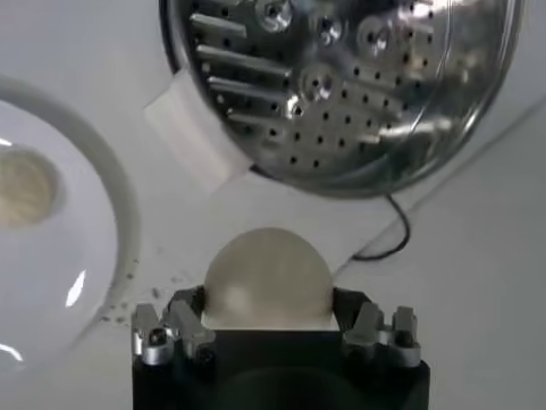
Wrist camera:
Query: Need depth of the held baozi at pixel x=266, y=278 from the camera. (Unit: centimetres)
Result: 22.2 centimetres
Query: Need depth of point x=50, y=164 from the camera. (Unit: centimetres)
Result: 40.2 centimetres
Query: Need depth of point x=253, y=160 from the camera. (Unit: centimetres)
Result: 27.8 centimetres
Query: Need depth of point x=40, y=145 from the camera. (Unit: centimetres)
Result: 39.3 centimetres
